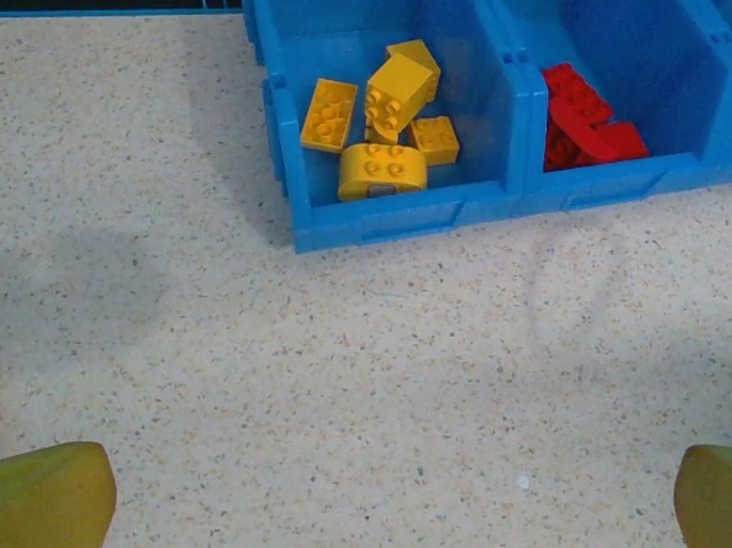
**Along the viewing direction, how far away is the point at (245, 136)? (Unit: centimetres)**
44.5 centimetres

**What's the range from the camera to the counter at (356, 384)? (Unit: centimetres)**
36.4 centimetres

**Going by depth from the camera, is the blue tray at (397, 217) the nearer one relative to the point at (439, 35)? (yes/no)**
yes

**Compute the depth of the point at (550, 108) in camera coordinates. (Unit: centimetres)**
40.3 centimetres

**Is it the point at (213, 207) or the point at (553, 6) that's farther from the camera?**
the point at (553, 6)

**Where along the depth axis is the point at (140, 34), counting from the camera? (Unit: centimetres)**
48.6 centimetres

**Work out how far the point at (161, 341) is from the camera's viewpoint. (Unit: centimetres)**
36.7 centimetres

